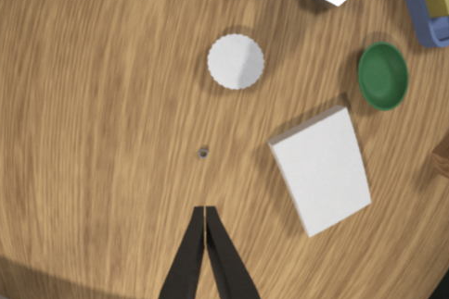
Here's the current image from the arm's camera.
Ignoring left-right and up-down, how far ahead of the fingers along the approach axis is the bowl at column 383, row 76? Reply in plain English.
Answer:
Looking down the gripper's axis, the fingertips are behind the bowl at column 383, row 76 by 11.7 centimetres.
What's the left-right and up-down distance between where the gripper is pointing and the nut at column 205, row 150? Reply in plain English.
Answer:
Relative to where the gripper currently aims, the nut at column 205, row 150 lies 0.3 centimetres right and 1.4 centimetres up.
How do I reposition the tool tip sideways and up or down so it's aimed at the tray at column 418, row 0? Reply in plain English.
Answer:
The in-plane displacement between the gripper axis and the tray at column 418, row 0 amounts to 26.2 centimetres right and 21.6 centimetres up.
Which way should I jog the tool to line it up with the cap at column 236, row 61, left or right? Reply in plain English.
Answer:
In the photo, the cap at column 236, row 61 is found to the right of the gripper.
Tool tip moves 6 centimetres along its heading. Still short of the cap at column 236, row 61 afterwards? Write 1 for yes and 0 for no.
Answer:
1
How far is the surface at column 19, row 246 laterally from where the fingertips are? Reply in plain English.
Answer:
The left/right gap between the gripper fingers and the surface at column 19, row 246 measures 28.2 centimetres left.
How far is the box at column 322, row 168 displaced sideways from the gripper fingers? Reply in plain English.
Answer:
To be in line with the box at column 322, row 168, the fingertips should slide 13.1 centimetres right.
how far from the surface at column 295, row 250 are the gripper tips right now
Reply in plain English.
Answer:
The distance from the fingertips to the surface at column 295, row 250 is 21.3 centimetres.
